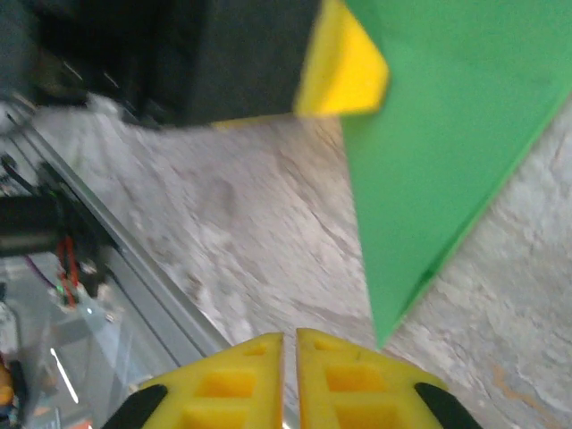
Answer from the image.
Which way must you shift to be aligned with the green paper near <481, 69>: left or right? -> Right.
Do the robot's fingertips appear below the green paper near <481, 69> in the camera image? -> Yes.
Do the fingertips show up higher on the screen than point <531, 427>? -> Yes.
